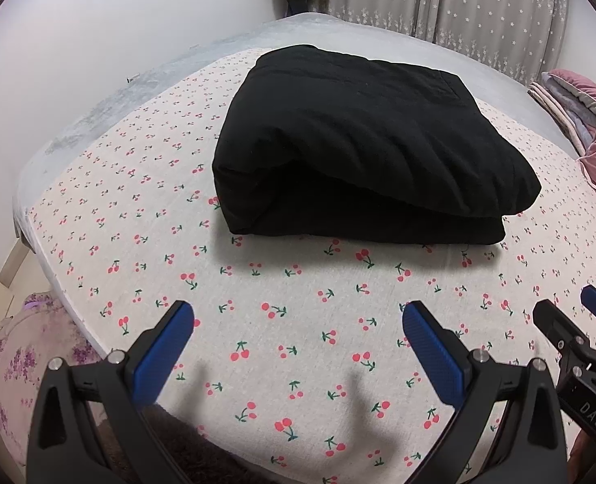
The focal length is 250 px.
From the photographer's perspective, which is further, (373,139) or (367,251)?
(367,251)

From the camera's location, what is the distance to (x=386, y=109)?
0.18 m

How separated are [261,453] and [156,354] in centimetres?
12.5

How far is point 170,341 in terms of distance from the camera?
0.279 feet

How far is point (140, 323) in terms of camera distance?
0.587 ft

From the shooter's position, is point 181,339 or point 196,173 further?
point 196,173

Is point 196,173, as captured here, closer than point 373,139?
No

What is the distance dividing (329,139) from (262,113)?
0.178ft

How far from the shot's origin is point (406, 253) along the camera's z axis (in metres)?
0.21

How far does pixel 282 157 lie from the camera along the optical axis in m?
0.16

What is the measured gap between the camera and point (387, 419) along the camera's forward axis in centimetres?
14.0

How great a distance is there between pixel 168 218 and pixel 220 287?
10.2 cm

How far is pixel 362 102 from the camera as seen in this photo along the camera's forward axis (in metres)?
0.18

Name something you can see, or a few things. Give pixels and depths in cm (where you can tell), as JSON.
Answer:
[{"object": "cherry-print sheet", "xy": [299, 302], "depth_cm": 19.3}, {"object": "black padded garment", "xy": [364, 139], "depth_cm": 15.5}, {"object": "floral quilt", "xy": [18, 355]}]

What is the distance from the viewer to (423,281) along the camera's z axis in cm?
19.9

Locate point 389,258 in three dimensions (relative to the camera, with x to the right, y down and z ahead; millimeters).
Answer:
(81, 14, 212)

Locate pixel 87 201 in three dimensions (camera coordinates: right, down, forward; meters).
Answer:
(-0.297, -0.056, 0.256)

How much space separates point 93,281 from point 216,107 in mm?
314
